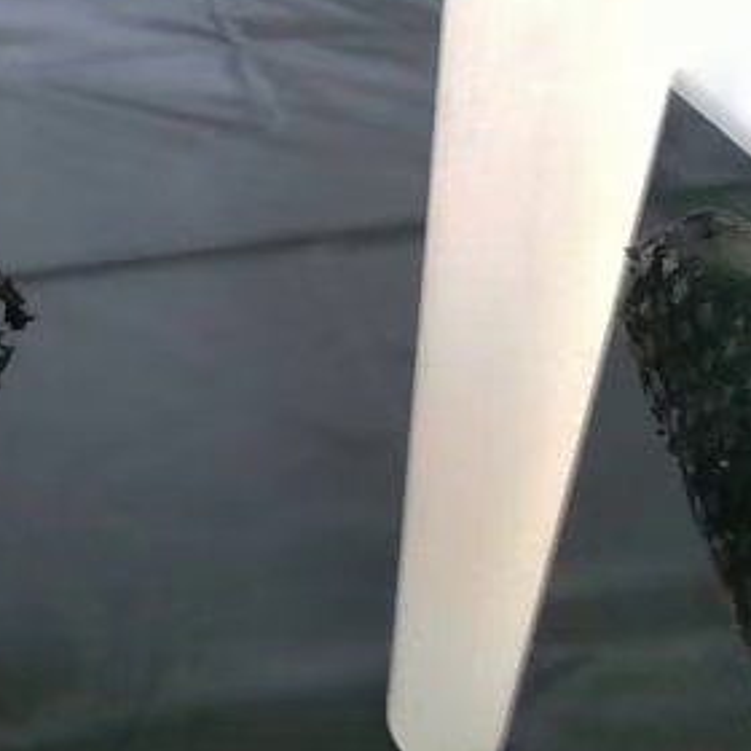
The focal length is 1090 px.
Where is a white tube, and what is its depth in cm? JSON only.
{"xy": [556, 33], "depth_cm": 14.7}
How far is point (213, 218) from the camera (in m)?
0.449
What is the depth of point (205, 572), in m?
0.292
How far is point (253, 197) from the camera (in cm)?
46.1
